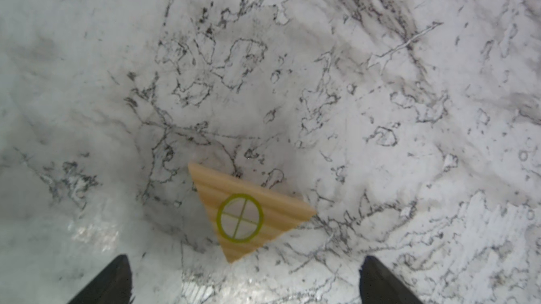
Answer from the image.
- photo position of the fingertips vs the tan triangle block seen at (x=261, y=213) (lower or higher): lower
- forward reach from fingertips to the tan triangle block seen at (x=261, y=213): 1.9 centimeters
